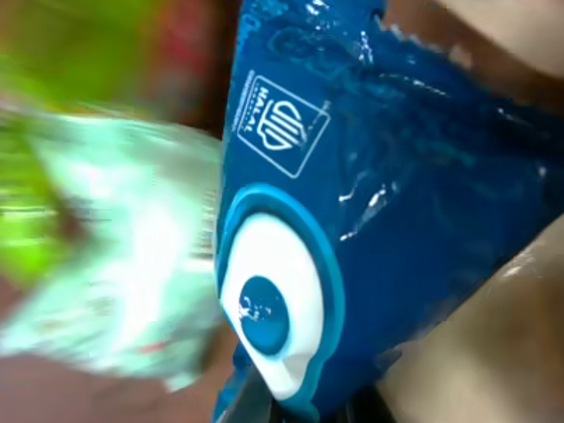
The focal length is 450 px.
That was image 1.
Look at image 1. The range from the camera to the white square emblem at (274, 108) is 3 inches.
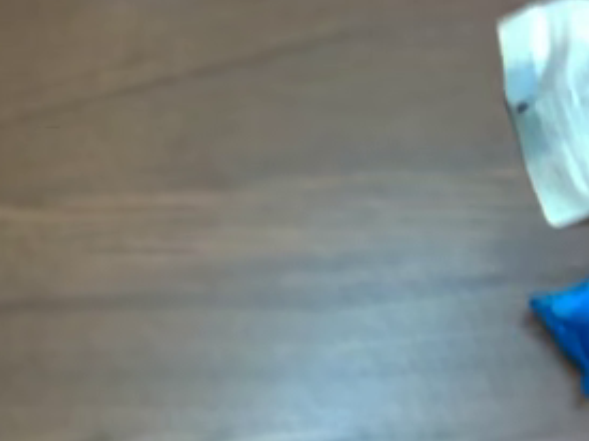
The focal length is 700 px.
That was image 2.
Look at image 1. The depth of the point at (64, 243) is 6 inches.
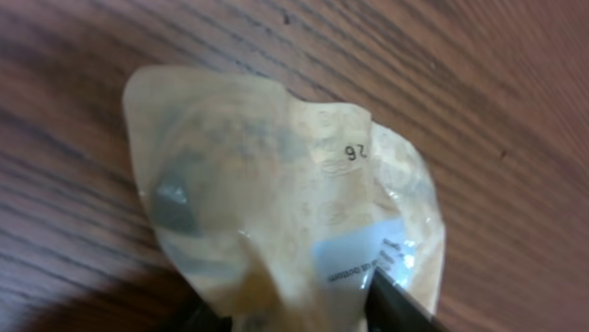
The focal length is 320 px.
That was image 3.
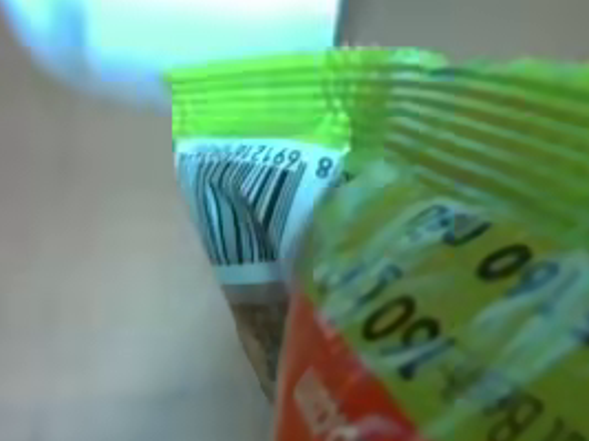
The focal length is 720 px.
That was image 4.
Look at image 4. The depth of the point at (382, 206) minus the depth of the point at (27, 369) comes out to -5 inches.
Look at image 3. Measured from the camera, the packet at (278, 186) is 4 inches away.
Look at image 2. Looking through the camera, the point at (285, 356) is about 17 inches away.
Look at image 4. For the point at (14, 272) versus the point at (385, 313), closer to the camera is the point at (385, 313).
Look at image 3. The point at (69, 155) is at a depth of 4 inches.
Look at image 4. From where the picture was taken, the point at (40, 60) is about 9 inches away.
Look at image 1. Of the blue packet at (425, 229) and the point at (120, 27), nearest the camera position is the blue packet at (425, 229).
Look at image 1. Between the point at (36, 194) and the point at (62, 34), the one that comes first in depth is the point at (62, 34).
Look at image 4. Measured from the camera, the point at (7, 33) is 9 inches away.
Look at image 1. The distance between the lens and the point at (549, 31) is 4 inches.
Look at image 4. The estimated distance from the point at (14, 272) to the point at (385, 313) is 6 inches.
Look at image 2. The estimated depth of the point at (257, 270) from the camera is 18 inches.
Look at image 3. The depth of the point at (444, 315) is 7 inches.
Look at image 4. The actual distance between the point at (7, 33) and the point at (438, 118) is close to 7 inches.
